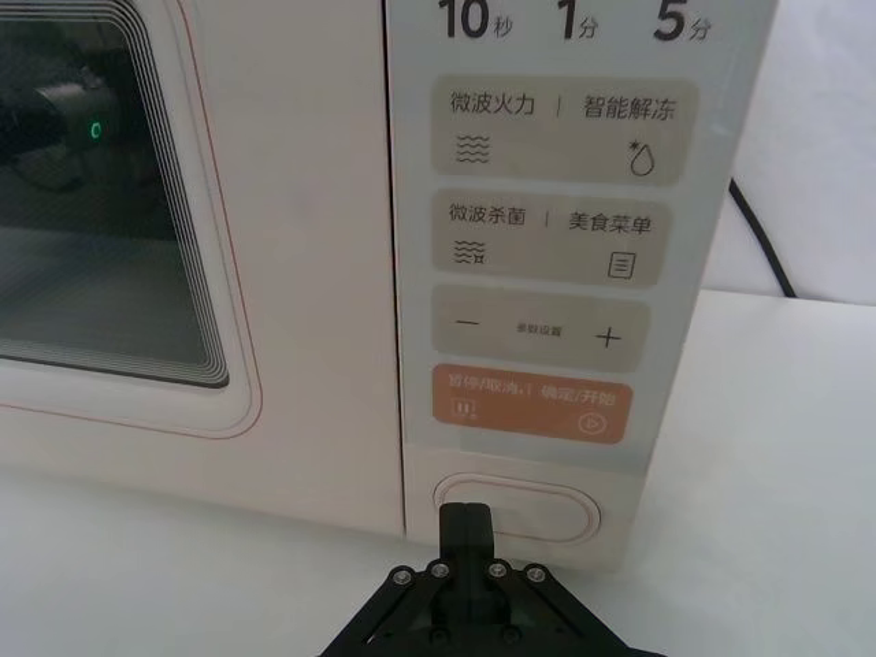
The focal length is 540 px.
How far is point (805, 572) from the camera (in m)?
0.216
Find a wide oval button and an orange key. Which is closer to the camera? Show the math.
Wide oval button: at (541, 513), depth ~ 18.7 cm
Orange key: at (533, 403), depth ~ 16.3 cm
Compare the depths: 16.3 < 18.7
Answer: orange key
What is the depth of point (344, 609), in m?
0.201
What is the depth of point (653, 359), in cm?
14.8
